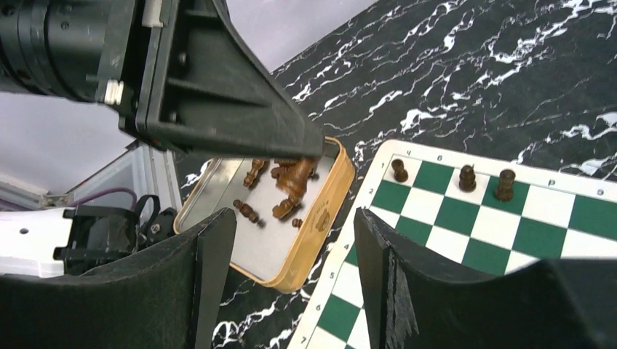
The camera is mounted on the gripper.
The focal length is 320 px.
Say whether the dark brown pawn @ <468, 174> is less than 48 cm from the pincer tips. Yes.
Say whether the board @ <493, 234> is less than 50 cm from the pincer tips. Yes.
